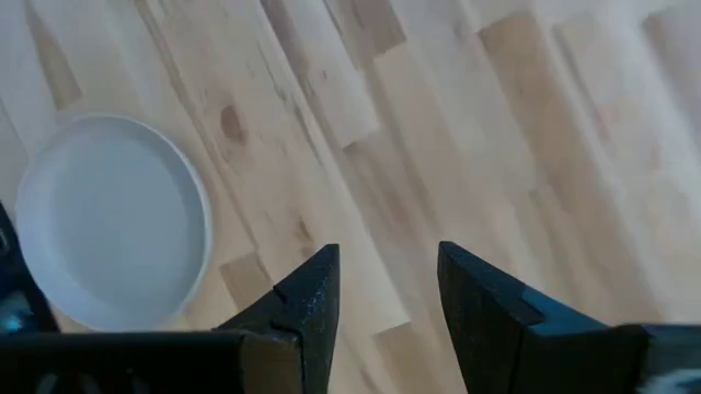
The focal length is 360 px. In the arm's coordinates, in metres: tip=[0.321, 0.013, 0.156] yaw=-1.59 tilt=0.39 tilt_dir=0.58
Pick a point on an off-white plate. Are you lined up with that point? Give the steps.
Off-white plate: at (115, 220)
Where the gripper would land: (420, 213)
Error right in the picture ≈ -0.268 m
Error up in the picture ≈ -0.012 m
Picture right, in the arm's axes = (cos(yaw), sin(yaw)) = (cos(-1.59), sin(-1.59)) = (-0.019, -1.000)
Picture up, in the arm's axes = (-sin(yaw), cos(yaw)) = (1.000, -0.019)
Move = error right * picture right + error up * picture up = -0.268 * (-0.019, -1.000) + (-0.012) * (1.000, -0.019) = (-0.007, 0.268) m
Goal = tip + move = (0.321, 0.013) + (-0.007, 0.268) = (0.314, 0.281) m
Length of the move = sqrt((-0.007)^2 + 0.268^2) = 0.268 m
Lined up (within 0.02 m)? 0.268 >= 0.02, so no
